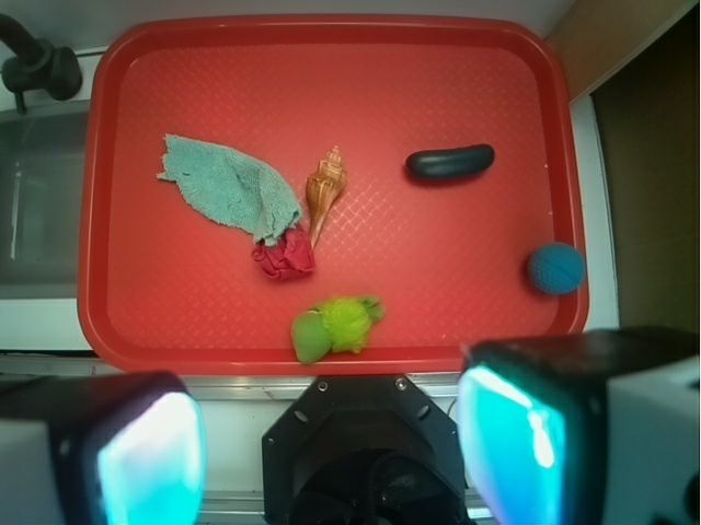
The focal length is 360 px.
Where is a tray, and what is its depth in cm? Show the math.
Pixel: (329, 44)
Endpoints: (83, 194), (578, 194)
Size in pixels = 578 - 83 = 495 px
True size ≈ 40.2 cm
Depth = focal length · true size / size in pixels = 360 · 40.2 / 495 = 29.2 cm
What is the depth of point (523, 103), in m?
0.307
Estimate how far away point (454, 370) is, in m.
0.274
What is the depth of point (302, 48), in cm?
30.8
